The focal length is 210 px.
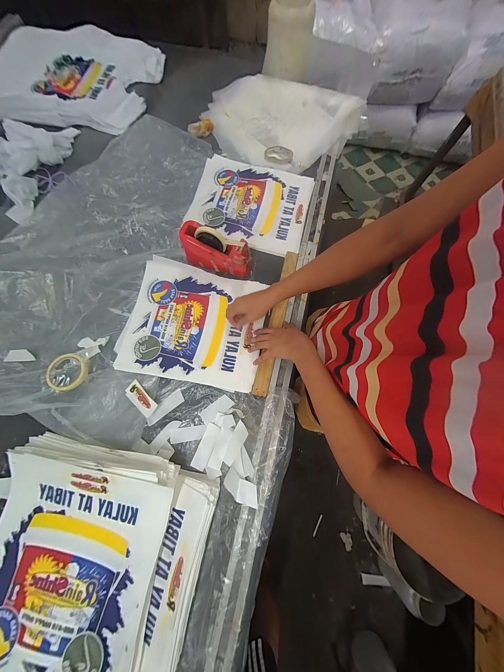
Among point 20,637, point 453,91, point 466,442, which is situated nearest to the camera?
point 466,442

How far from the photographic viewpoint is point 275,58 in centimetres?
76.2

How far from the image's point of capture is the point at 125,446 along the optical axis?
505 millimetres

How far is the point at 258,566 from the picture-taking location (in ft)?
1.50

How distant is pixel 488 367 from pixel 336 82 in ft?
4.18

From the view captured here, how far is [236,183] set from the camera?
73.6 centimetres

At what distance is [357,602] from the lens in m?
1.10

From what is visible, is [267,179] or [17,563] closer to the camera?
[17,563]

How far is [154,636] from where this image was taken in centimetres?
39.2

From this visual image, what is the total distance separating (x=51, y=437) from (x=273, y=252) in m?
0.75

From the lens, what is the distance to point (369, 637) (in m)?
1.02

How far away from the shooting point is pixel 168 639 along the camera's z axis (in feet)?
1.27

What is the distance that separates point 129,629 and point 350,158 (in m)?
2.56

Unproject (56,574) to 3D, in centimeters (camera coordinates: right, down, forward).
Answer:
(-38.4, 46.8, 41.6)

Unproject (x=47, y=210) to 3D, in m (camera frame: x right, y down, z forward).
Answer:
(-0.730, -0.450, 0.756)

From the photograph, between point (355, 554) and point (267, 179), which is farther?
point (355, 554)

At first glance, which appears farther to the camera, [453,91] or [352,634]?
[453,91]

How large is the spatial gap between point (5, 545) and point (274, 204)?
3.532ft

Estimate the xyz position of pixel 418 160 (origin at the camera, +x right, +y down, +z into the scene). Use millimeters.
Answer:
(1296, -1372, 1649)

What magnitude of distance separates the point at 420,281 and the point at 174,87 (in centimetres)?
139.1

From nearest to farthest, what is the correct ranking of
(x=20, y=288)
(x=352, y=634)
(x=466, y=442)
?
1. (x=466, y=442)
2. (x=20, y=288)
3. (x=352, y=634)

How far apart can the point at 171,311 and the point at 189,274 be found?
0.13 m

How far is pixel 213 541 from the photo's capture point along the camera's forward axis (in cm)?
47.6
